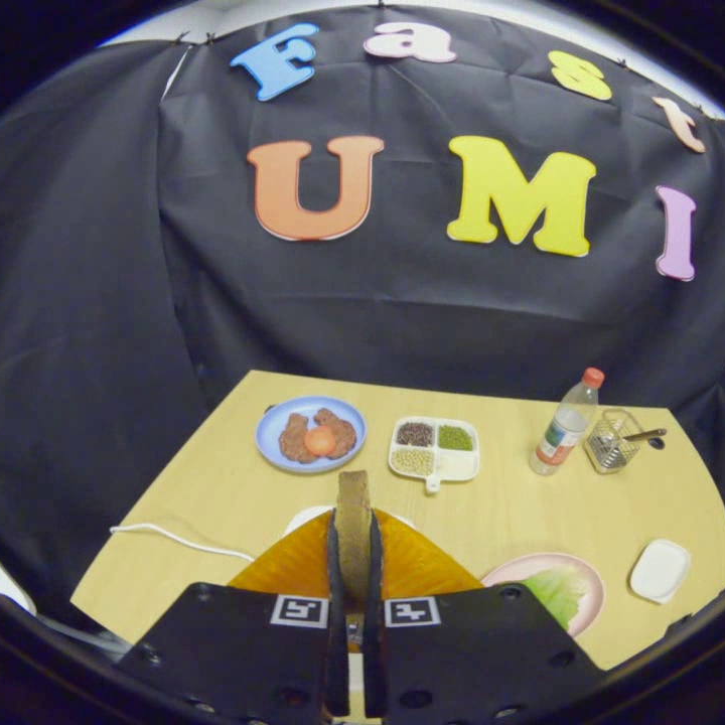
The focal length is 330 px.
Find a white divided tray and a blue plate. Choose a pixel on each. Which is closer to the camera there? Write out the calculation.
White divided tray: pixel (455, 464), depth ~ 52.6 cm
Blue plate: pixel (307, 404), depth ~ 65.9 cm
Comparison: 52.6 < 65.9
Closer to the camera: white divided tray
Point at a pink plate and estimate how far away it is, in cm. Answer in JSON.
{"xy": [523, 567], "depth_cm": 32.0}
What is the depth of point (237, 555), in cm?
35.3
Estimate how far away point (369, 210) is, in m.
0.65
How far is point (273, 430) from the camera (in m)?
0.59
